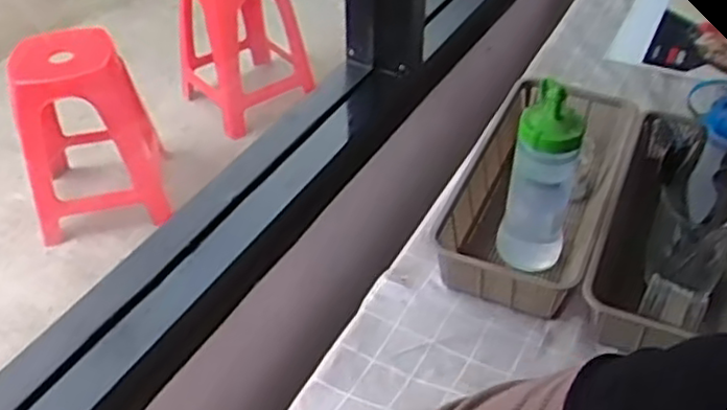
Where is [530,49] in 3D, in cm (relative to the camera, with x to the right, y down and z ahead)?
(33.6, -31.3, 152.8)

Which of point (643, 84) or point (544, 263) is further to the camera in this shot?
point (643, 84)

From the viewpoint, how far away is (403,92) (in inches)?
41.74

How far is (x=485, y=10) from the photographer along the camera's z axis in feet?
4.024

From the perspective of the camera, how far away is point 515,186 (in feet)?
2.495

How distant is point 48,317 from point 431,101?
116.1 cm

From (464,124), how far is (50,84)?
1.037 metres

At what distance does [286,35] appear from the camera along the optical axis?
8.560ft

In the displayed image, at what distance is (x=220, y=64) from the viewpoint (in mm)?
2493

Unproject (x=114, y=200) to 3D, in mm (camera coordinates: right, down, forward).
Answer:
(-665, -13, 2022)

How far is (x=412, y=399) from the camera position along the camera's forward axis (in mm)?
679

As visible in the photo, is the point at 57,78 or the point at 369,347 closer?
the point at 369,347

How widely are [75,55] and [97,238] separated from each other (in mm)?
466

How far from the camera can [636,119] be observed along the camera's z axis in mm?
929

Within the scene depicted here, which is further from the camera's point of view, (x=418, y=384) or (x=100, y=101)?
(x=100, y=101)

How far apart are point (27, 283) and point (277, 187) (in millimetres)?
1272

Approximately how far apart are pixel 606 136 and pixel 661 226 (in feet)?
0.622

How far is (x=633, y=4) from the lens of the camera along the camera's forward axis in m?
1.263

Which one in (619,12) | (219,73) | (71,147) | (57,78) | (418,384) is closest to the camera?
(418,384)

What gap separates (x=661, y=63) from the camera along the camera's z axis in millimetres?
1157

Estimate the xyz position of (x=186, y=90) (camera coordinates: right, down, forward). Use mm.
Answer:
(-575, -371, 2461)

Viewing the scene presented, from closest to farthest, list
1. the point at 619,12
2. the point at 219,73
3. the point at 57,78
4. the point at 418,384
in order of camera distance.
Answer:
the point at 418,384
the point at 619,12
the point at 57,78
the point at 219,73

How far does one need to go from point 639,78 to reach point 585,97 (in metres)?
0.209
